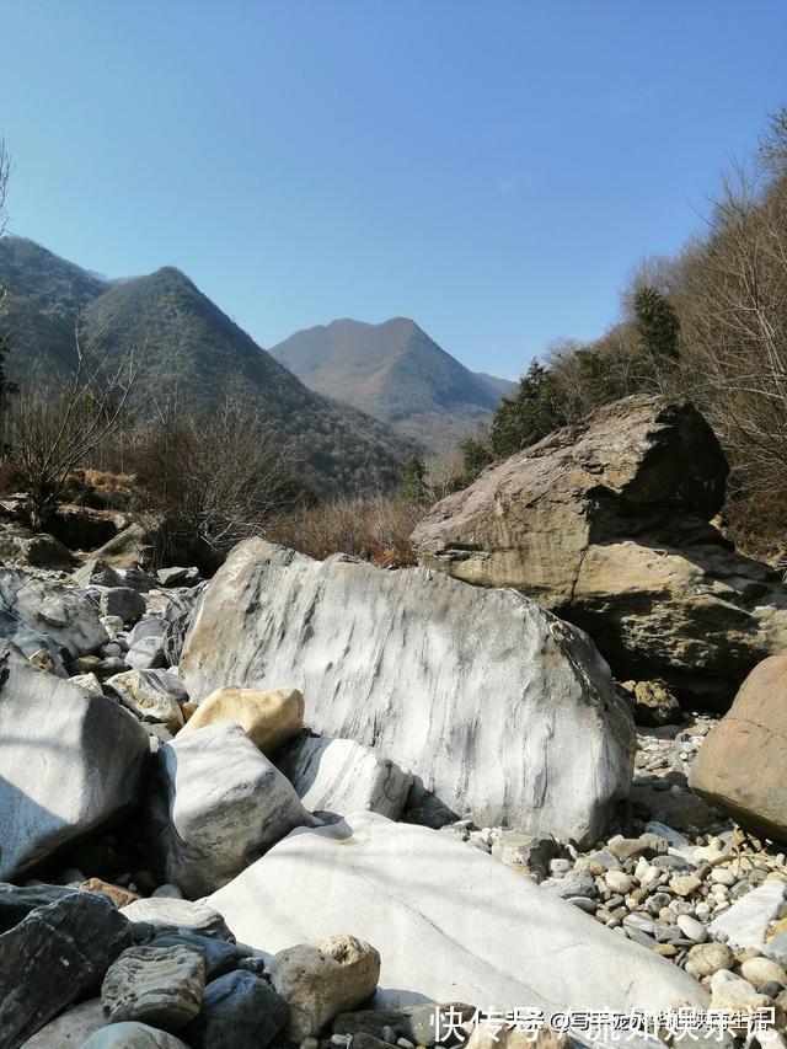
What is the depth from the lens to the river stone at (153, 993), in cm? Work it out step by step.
Opposite edges: (100, 988), (204, 987)
Real span across the view ≈ 22.7 cm
Span in pixels = √((204 − 100)² + (988 − 987)²) = 104 px
Focal length ≈ 780 px
Distance from the camera = focal length × real span ÷ span in pixels = 780 × 22.7 ÷ 104 = 170.2 cm
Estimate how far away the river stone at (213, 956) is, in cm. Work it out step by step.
Opposite edges: (147, 943), (244, 956)
Real span across the view ≈ 25.2 cm
Span in pixels = √((244 − 147)² + (956 − 943)²) = 98 px
Distance from the camera = focal length × real span ÷ span in pixels = 780 × 25.2 ÷ 98 = 200.6 cm
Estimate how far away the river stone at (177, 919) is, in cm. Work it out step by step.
Opposite edges: (123, 915), (224, 920)
Real span across the view ≈ 29.6 cm
Span in pixels = √((224 − 123)² + (920 − 915)²) = 101 px
Distance from the camera = focal length × real span ÷ span in pixels = 780 × 29.6 ÷ 101 = 228.6 cm
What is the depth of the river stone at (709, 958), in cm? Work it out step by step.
Opposite edges: (685, 969), (733, 953)
Real span across the view ≈ 15.8 cm
Span in pixels = √((733 − 685)² + (969 − 953)²) = 51 px
Distance from the camera = focal length × real span ÷ span in pixels = 780 × 15.8 ÷ 51 = 241.6 cm
